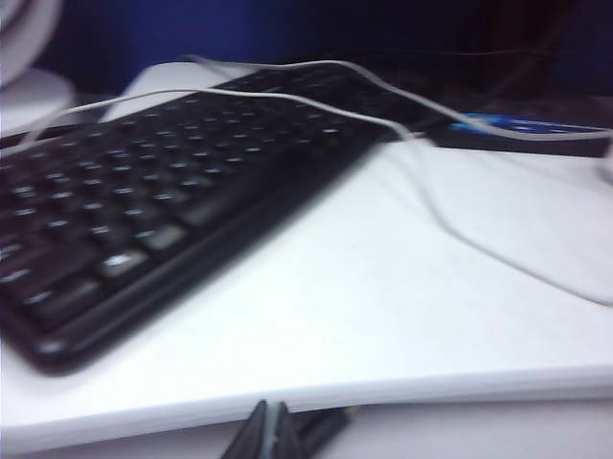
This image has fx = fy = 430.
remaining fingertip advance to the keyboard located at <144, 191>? 0.142m along the approach axis.
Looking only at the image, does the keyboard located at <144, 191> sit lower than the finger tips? No.
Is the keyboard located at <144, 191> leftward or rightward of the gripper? The keyboard located at <144, 191>? left.
